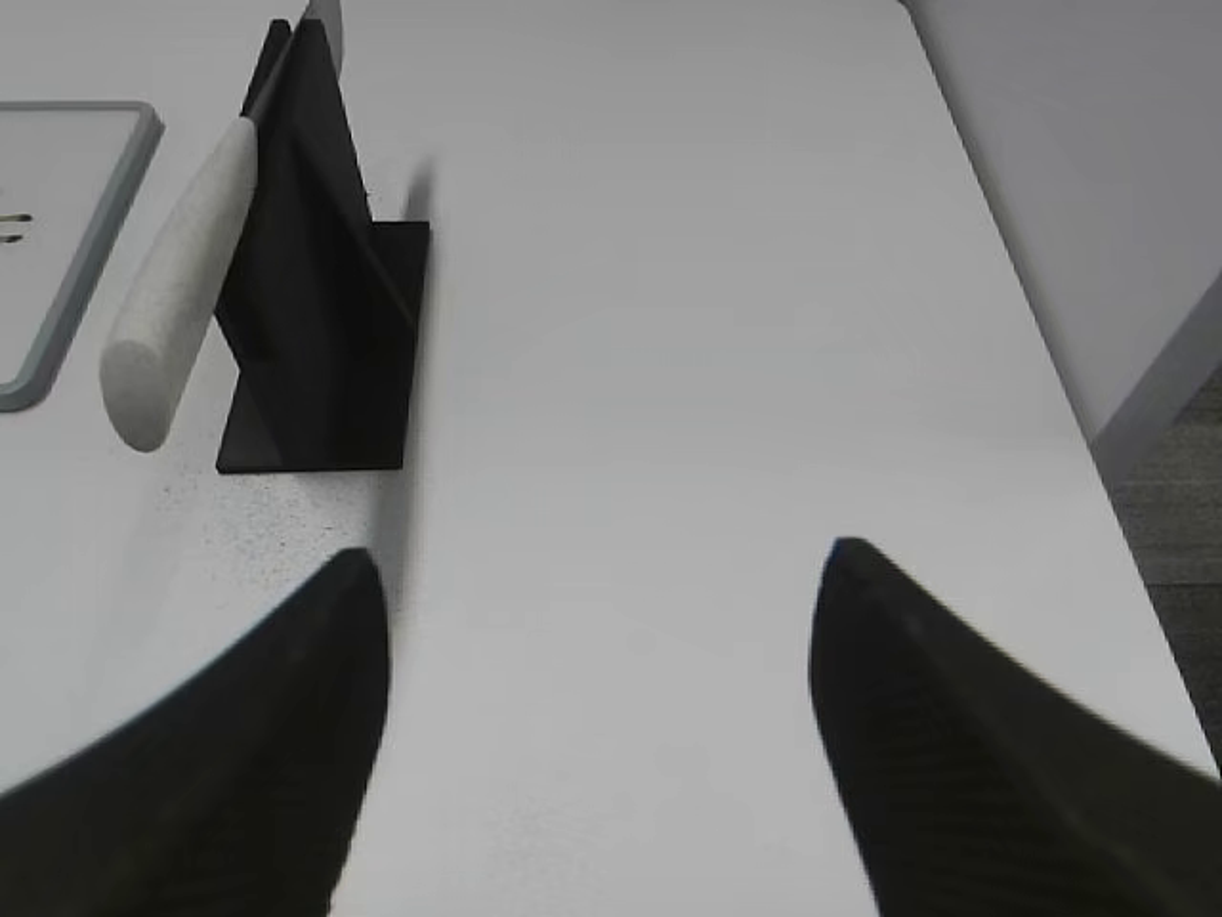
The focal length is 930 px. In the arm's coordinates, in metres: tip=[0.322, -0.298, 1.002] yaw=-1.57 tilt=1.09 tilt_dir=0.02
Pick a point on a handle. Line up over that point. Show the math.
Handle: pixel (159, 329)
Going straight down, the gripper lands: below the image
Error right in the image ≈ -0.122 m
Error up in the image ≈ 0.127 m
Image right, in the arm's axes = (cos(yaw), sin(yaw)) = (cos(-1.57), sin(-1.57)) = (0.001, -1.000)
Image up, in the arm's axes = (-sin(yaw), cos(yaw)) = (1.000, 0.001)
Move = error right × image right + error up × image up = -0.122 × (0.001, -1.000) + 0.127 × (1.000, 0.001) = (0.127, 0.122) m
New position = tip + move = (0.322, -0.298) + (0.127, 0.122) = (0.449, -0.176) m
Length of the move = √(0.127² + 0.122²) = 0.176 m
Lined up before moving (within 0.02 m)? 0.176 ≥ 0.02, so no
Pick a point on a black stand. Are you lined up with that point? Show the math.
Black stand: pixel (325, 285)
Going straight down, the gripper lands: below the image
Error right in the image ≈ -0.120 m
Error up in the image ≈ 0.237 m
Image right, in the arm's axes = (cos(yaw), sin(yaw)) = (cos(-1.57), sin(-1.57)) = (0.001, -1.000)
Image up, in the arm's axes = (-sin(yaw), cos(yaw)) = (1.000, 0.001)
Move = error right × image right + error up × image up = -0.120 × (0.001, -1.000) + 0.237 × (1.000, 0.001) = (0.237, 0.120) m
New position = tip + move = (0.322, -0.298) + (0.237, 0.120) = (0.559, -0.178) m
Length of the move = √(0.237² + 0.120²) = 0.266 m
Lined up (within 0.02 m)? 0.266 ≥ 0.02, so no
